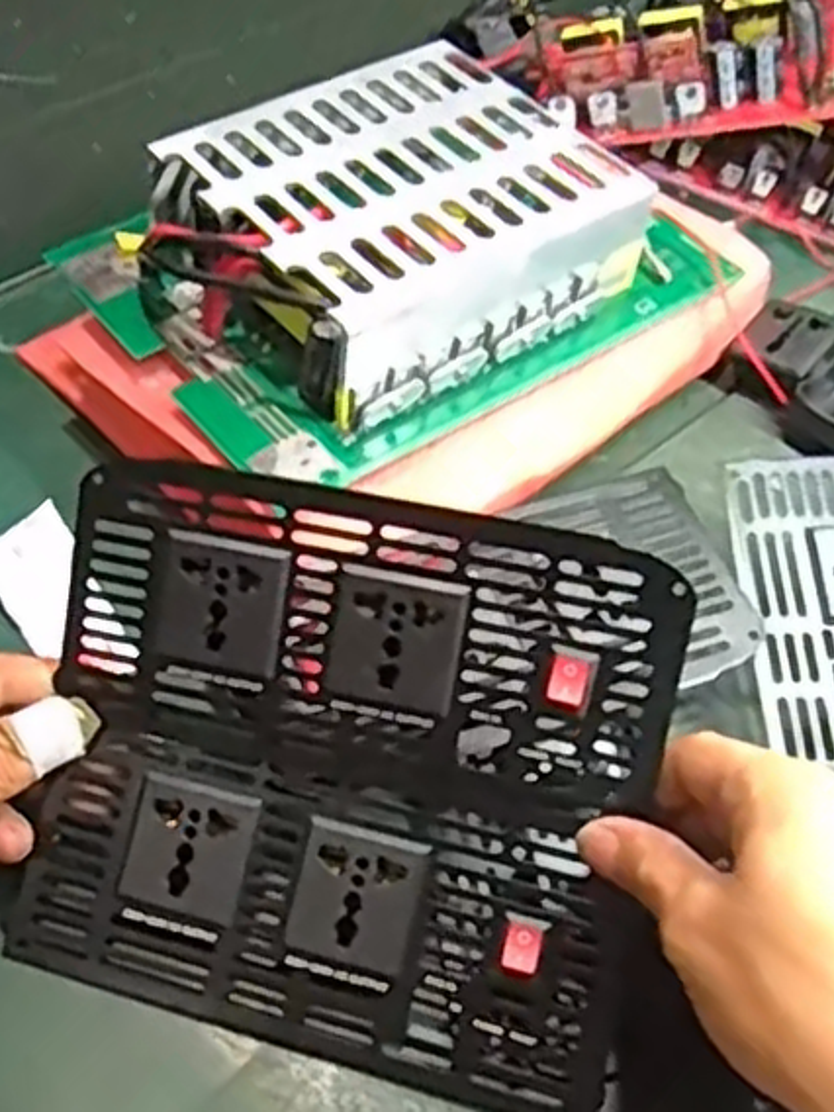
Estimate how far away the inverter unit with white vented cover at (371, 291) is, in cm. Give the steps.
Endpoints: (186, 411), (641, 171)
True span ≈ 22.1 cm
Span in the image = √((641 − 186)² + (411 − 171)²) = 514 px
Focal length ≈ 1180 px
Distance = focal length × true span ÷ span in the image = 1180 × 22.1 ÷ 514 = 50.7 cm
